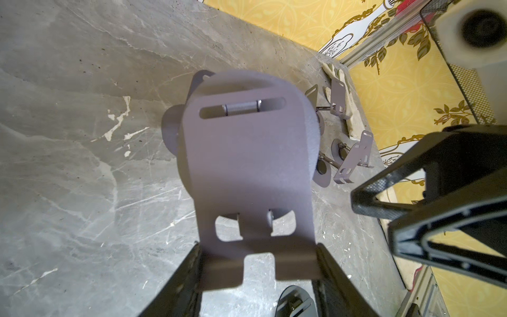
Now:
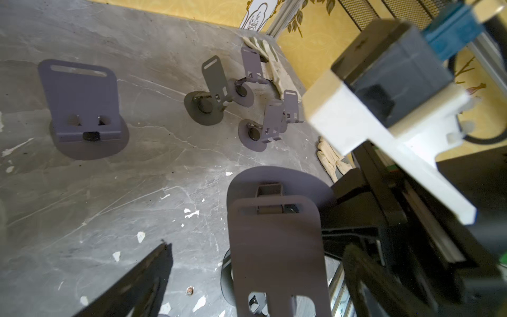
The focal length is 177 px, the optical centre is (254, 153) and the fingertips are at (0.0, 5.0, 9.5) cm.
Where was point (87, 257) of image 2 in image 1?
[169, 261]
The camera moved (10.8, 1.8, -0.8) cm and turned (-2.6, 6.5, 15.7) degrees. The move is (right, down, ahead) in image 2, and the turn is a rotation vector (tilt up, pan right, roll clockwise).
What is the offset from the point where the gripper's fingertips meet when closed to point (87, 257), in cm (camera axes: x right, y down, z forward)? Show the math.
Match in image 1: (169, 261)
Lens distortion: small
With the camera's turn undone = (169, 261) rotated by (2.6, -6.5, -15.7) degrees = (179, 278)
Disparity in x = 179 - 87 = 92 px
Pixels from centre = 179 - 254 = -75 px
Depth = (focal length × move right - pixels from centre × move ahead) / disparity = (177 × 10.8 - (-75) × (-0.8)) / 92 = (1911.6 - 60) / 92 = 1851.6 / 92 = 20.1 cm
Right of the camera ≈ -19.0 cm
Down from the camera ≈ 11.1 cm
Offset = (right, down, depth) - fingertips = (-19.0, 11.1, 20.1) - (0.0, 5.0, 9.5) = (-19.0, 6.1, 10.6) cm
Between the fingers? no
